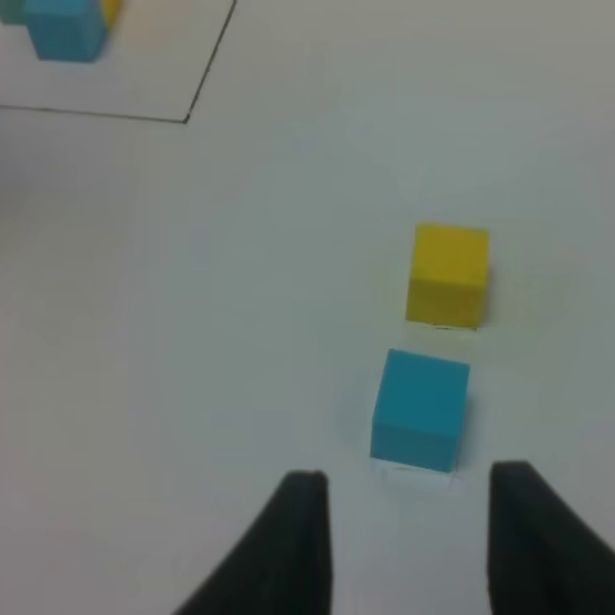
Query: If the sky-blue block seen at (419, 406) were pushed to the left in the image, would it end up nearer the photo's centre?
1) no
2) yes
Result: 2
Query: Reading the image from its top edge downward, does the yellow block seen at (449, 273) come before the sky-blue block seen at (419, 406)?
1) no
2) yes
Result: 2
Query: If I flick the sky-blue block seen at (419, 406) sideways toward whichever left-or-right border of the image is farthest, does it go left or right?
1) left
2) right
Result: 1
